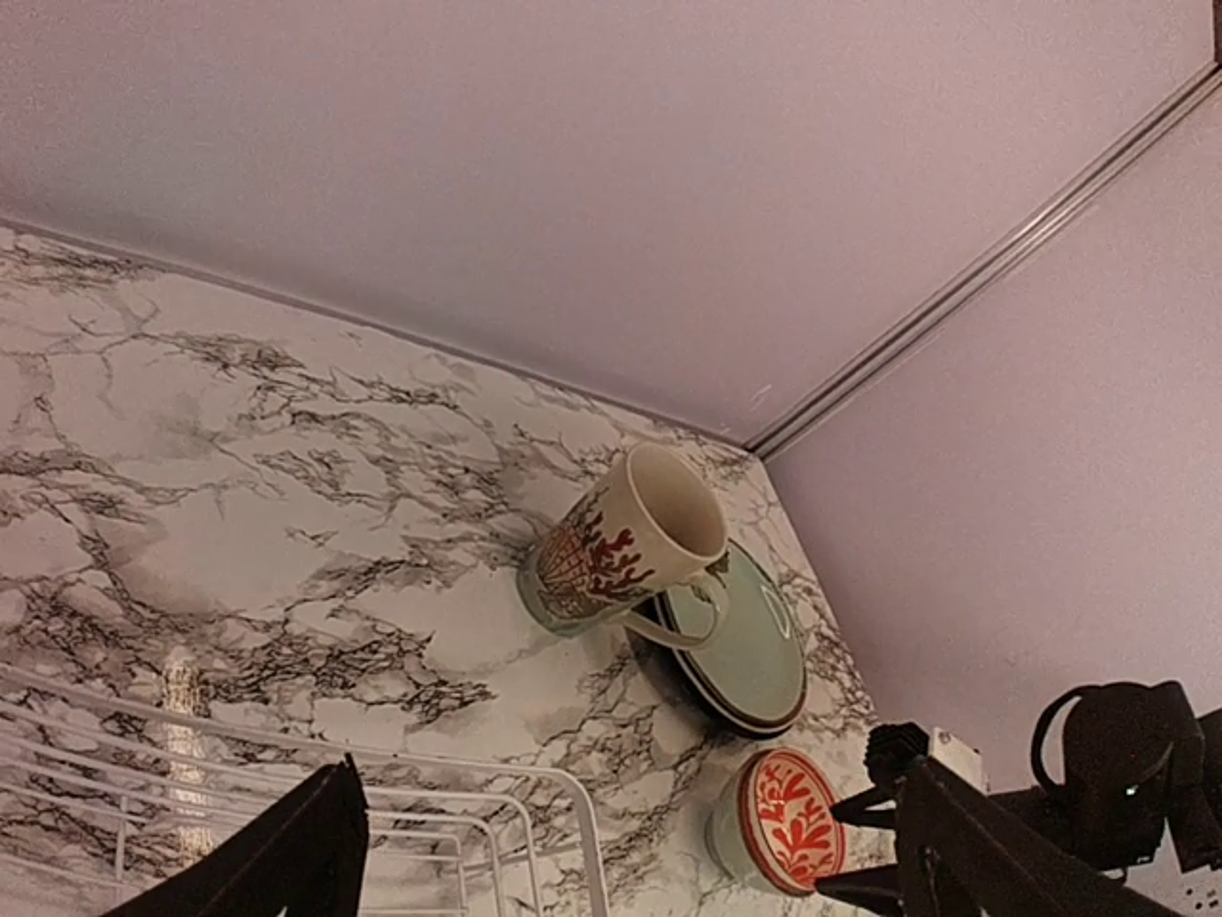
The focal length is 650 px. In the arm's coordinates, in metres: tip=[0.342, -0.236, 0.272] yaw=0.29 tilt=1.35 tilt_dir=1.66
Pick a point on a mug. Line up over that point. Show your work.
Mug: at (621, 545)
Going straight down, the gripper lands at: (264, 899)
Gap right in the image ≈ 0.129 m
Gap up in the image ≈ 0.233 m
Image right, in the arm's axes = (cos(yaw), sin(yaw)) = (cos(0.29), sin(0.29)) = (0.958, 0.286)
Image up, in the arm's axes = (-sin(yaw), cos(yaw)) = (-0.286, 0.958)
Move = gap right × image right + gap up × image up = 0.129 × (0.958, 0.286) + 0.233 × (-0.286, 0.958) = (0.057, 0.260) m
Goal = tip + move = (0.342, -0.236) + (0.057, 0.260) = (0.399, 0.024) m
Distance to move = √(0.057² + 0.260²) = 0.266 m
Lined up before the move (within 0.02 m)? 0.266 ≥ 0.02, so no
